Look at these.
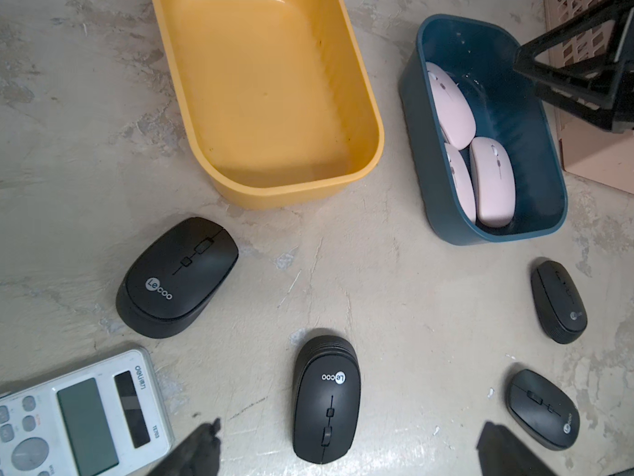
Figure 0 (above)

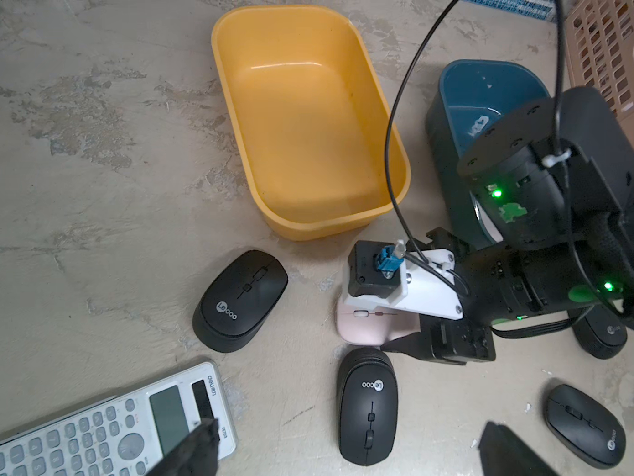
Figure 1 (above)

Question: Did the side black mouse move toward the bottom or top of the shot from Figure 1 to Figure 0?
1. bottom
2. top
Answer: 1

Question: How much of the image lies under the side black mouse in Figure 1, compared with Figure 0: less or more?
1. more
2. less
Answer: 1

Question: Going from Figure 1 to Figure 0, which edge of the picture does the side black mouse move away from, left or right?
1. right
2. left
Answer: 2

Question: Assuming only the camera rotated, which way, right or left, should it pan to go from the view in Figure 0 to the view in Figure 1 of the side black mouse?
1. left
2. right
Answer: 2

